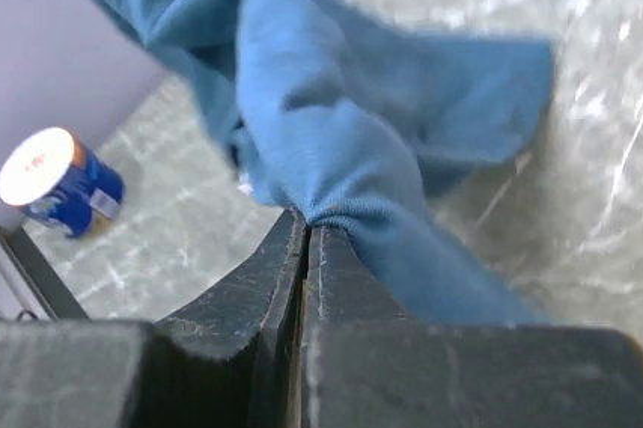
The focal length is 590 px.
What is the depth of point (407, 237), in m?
0.138
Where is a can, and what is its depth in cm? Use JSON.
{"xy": [62, 183], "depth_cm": 67.3}
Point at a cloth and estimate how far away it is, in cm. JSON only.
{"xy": [291, 74], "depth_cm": 18.3}
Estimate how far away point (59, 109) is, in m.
0.807
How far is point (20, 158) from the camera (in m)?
0.711
